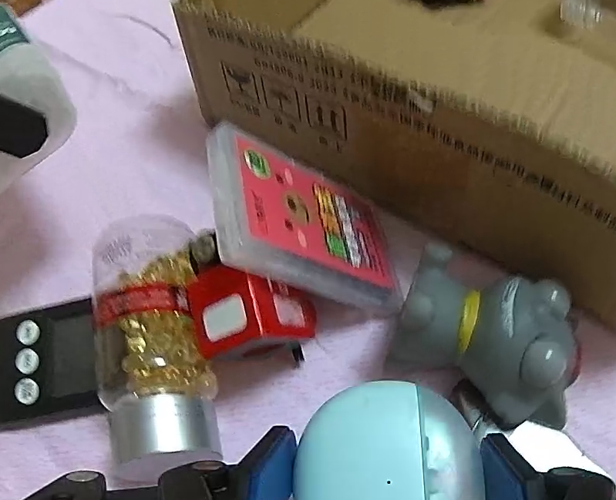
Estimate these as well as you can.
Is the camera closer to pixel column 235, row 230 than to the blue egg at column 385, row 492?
no
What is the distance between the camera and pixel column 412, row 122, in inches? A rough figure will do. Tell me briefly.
I'd estimate 8 inches.
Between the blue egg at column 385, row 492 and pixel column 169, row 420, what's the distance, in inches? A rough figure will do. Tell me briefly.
~3 inches
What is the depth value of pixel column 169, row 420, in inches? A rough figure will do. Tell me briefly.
7 inches from the camera.
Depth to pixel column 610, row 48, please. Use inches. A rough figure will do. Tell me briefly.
Somewhere near 12 inches.
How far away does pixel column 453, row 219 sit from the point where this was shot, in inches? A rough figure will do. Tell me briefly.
Its depth is about 9 inches.
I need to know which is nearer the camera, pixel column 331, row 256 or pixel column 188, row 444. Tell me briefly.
Should be pixel column 188, row 444.
